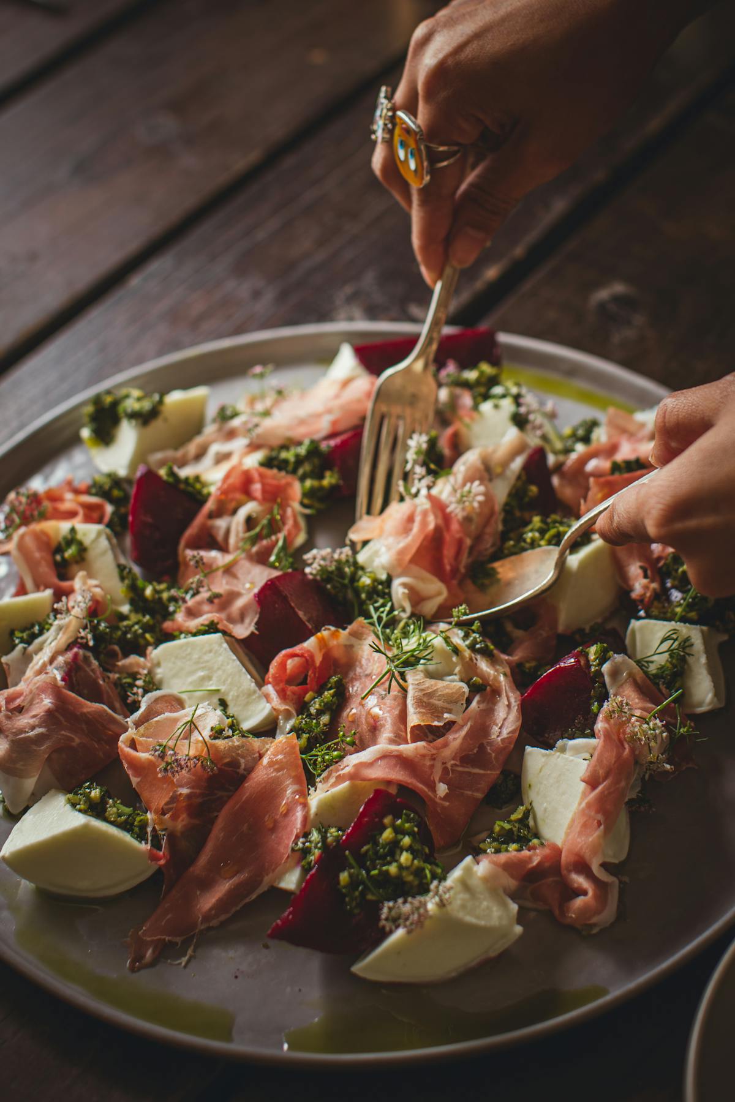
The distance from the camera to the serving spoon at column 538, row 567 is 434 millimeters.
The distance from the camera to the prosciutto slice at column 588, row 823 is 372 millimeters.
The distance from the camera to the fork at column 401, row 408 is 481 millimeters.
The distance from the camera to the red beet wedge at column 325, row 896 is 359 millimeters.
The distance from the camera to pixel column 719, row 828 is 386 millimeters.
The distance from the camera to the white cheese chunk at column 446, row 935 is 352 millimeters.
